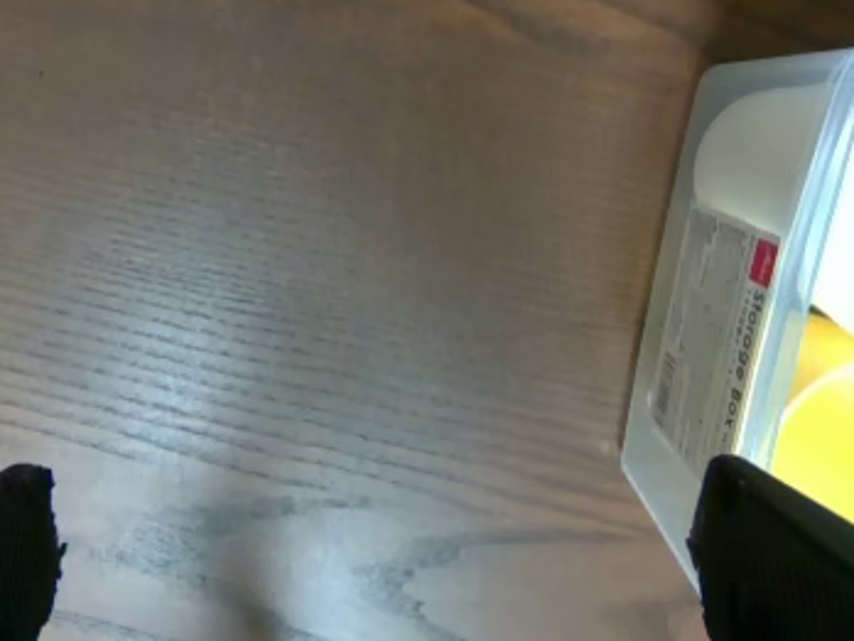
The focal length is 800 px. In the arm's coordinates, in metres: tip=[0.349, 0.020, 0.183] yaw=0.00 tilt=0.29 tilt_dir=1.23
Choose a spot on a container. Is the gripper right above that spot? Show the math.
Container: at (732, 288)
Where the gripper would land: (302, 217)
Gap right in the image ~ 0.125 m
Gap up in the image ~ -0.010 m
Image right, in the arm's axes = (cos(yaw), sin(yaw)) = (cos(0.00), sin(0.00)) = (1.000, 0.000)
Image up, in the arm's axes = (-sin(yaw), cos(yaw)) = (0.000, 1.000)
Move = gap right * image right + gap up * image up = 0.125 * (1.000, 0.000) + (-0.010) * (0.000, 1.000) = (0.125, -0.010) m
Target = tip + move = (0.349, 0.020) + (0.125, -0.010) = (0.474, 0.010) m
Distance to move = sqrt(0.125**2 + (-0.010)**2) = 0.125 m
Lined up (within 0.02 m)? 0.125 >= 0.02, so no
